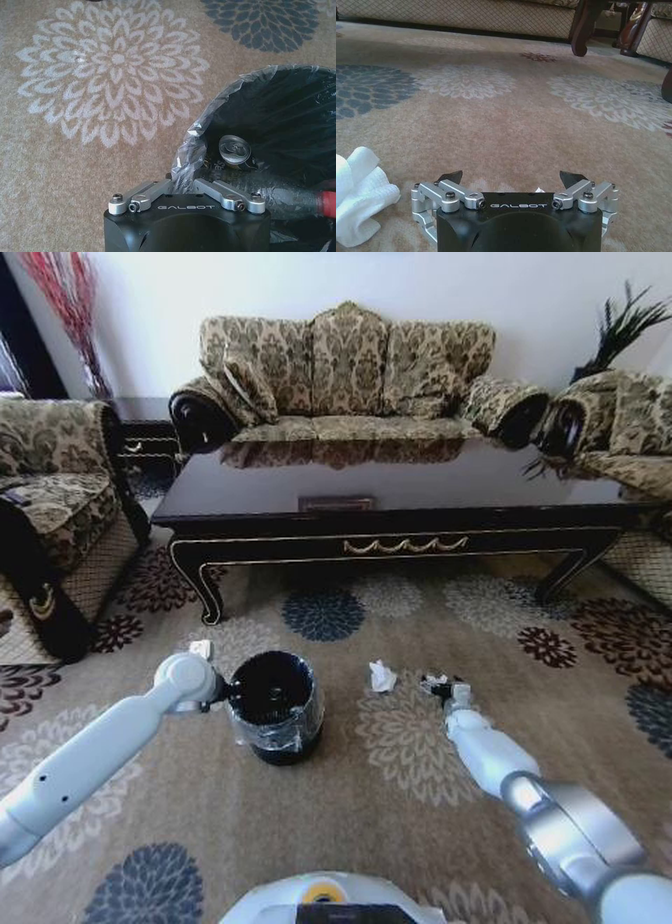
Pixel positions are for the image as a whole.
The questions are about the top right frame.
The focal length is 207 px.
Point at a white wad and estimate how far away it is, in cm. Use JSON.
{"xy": [359, 194], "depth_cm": 21.6}
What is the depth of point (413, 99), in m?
0.507
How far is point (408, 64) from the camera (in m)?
0.737
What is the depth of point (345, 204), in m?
0.203
